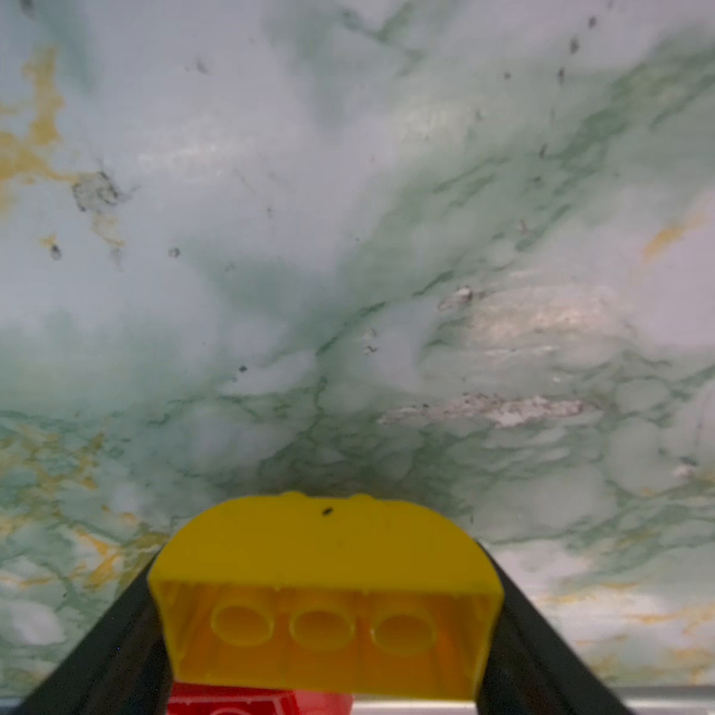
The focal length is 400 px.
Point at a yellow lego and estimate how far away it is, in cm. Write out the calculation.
Location: (309, 594)
Edge pixels: (148, 581), (501, 603)
Span in pixels = √((501 - 148)² + (603 - 581)²) = 354 px
Real span ≈ 6.5 cm
Depth = focal length · real span / span in pixels = 400 · 6.5 / 354 = 7.3 cm
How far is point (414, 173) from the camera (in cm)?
7.4
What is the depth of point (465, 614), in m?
0.076
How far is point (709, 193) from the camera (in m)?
0.073
